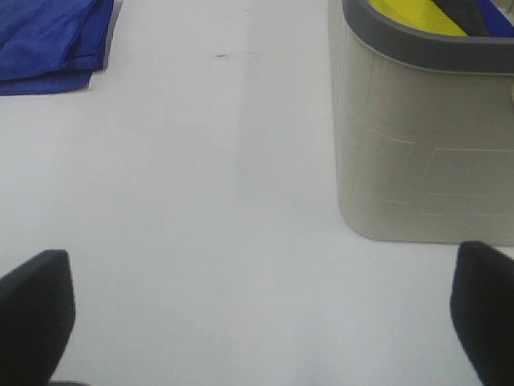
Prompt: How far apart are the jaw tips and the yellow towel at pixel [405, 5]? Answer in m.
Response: 0.400 m

